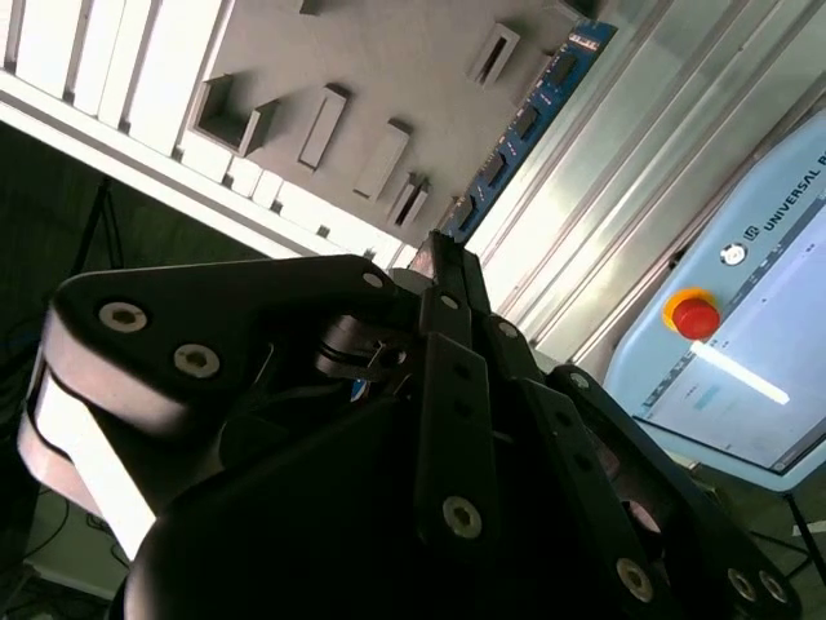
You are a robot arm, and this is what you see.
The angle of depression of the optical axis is 60°.
